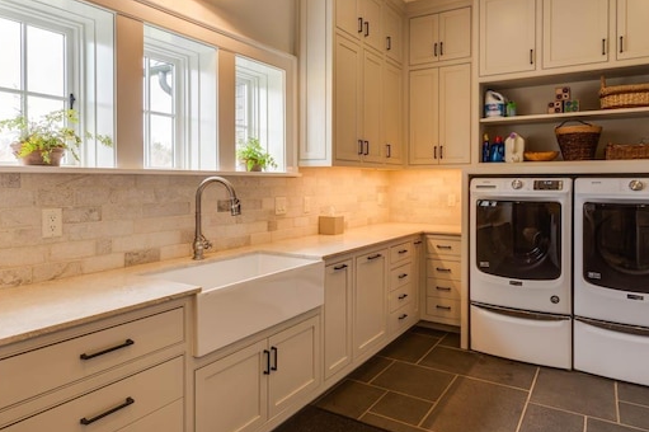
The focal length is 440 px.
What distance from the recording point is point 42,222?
1759 millimetres

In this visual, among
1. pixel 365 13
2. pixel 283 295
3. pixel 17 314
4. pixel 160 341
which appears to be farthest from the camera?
pixel 365 13

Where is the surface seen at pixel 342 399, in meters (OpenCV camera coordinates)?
(0.10, 1.05, 2.60)

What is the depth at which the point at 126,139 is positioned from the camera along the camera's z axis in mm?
2011

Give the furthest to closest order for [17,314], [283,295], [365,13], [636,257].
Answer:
[365,13] > [636,257] > [283,295] > [17,314]

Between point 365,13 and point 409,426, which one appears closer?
point 409,426

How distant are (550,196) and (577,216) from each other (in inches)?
8.3

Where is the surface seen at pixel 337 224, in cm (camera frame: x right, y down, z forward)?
(10, 6, 337)

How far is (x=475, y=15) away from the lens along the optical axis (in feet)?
11.3

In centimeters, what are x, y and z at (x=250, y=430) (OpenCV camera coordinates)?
(-33, 96, 204)

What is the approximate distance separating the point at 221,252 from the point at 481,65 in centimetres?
244

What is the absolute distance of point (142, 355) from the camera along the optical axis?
1.54m

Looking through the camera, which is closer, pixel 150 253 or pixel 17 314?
pixel 17 314

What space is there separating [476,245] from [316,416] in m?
1.68

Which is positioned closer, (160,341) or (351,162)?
(160,341)

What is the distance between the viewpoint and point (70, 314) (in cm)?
136

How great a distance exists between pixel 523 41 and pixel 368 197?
5.90ft

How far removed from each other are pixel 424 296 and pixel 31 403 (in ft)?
10.1

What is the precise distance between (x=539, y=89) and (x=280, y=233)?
245 cm

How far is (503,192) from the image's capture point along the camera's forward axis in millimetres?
3135

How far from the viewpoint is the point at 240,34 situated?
2.58 meters

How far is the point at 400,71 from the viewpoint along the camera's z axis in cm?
395

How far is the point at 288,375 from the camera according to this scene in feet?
7.45
